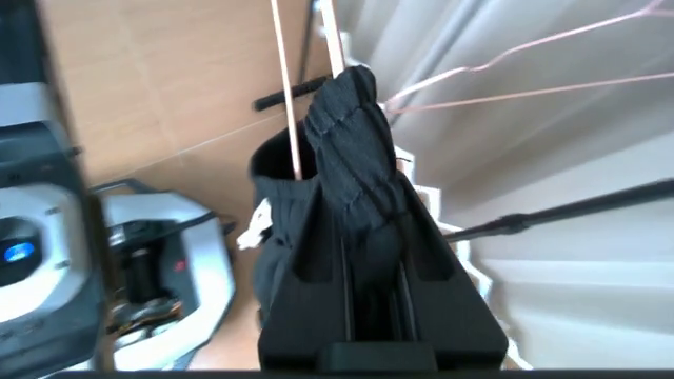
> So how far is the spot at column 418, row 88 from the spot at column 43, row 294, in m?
~1.015m
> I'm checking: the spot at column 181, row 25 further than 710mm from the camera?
yes
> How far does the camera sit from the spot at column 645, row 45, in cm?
It's roughly 49.2cm from the lens.
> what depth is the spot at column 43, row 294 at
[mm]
Maybe 354mm.
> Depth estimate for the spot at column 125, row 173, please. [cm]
Approximately 116.0cm.
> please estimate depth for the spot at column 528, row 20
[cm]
The camera is 64.3cm from the spot at column 528, row 20.
